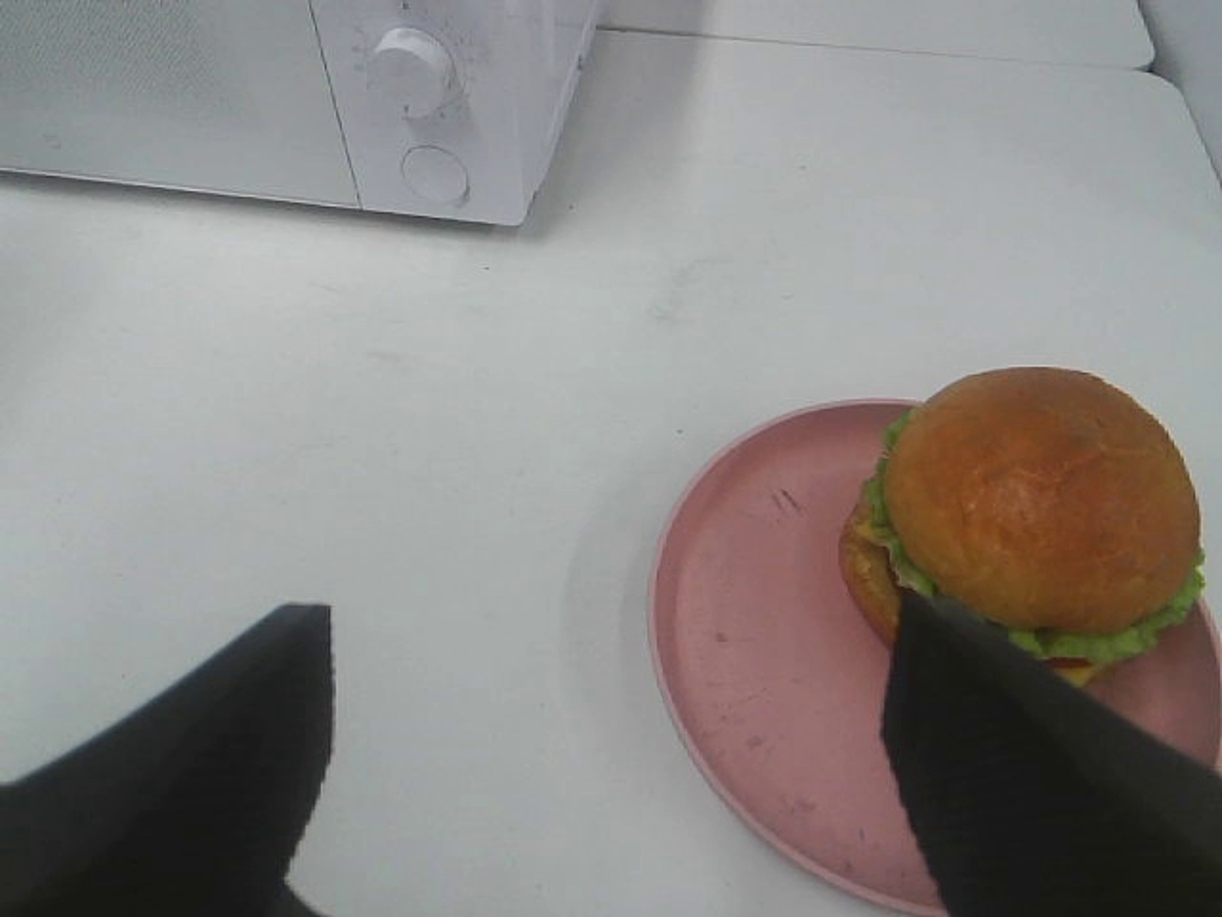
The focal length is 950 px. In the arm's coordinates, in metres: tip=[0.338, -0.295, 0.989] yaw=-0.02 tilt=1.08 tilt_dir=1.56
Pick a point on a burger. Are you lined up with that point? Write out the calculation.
Burger: at (1043, 507)
Going straight down, the gripper lands: below the image
Error right in the image: about 0.134 m
Error up in the image: about 0.114 m
Image right, in the arm's axes = (cos(yaw), sin(yaw)) = (cos(-0.02), sin(-0.02)) = (1.000, -0.020)
Image up, in the arm's axes = (-sin(yaw), cos(yaw)) = (0.020, 1.000)
Move = error right * image right + error up * image up = 0.134 * (1.000, -0.020) + 0.114 * (0.020, 1.000) = (0.136, 0.111) m
Target = tip + move = (0.338, -0.295) + (0.136, 0.111) = (0.474, -0.184) m
Length of the move = sqrt(0.136^2 + 0.111^2) = 0.176 m
Lined up (within 0.02 m)? 0.176 >= 0.02, so no
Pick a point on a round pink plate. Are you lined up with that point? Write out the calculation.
Round pink plate: at (743, 652)
Going straight down, the gripper lands: below the image
Error right in the image: about 0.056 m
Error up in the image: about 0.118 m
Image right, in the arm's axes = (cos(yaw), sin(yaw)) = (cos(-0.02), sin(-0.02)) = (1.000, -0.020)
Image up, in the arm's axes = (-sin(yaw), cos(yaw)) = (0.020, 1.000)
Move = error right * image right + error up * image up = 0.056 * (1.000, -0.020) + 0.118 * (0.020, 1.000) = (0.058, 0.117) m
Target = tip + move = (0.338, -0.295) + (0.058, 0.117) = (0.396, -0.178) m
Length of the move = sqrt(0.058^2 + 0.117^2) = 0.131 m
Lined up (within 0.02 m)? 0.131 >= 0.02, so no
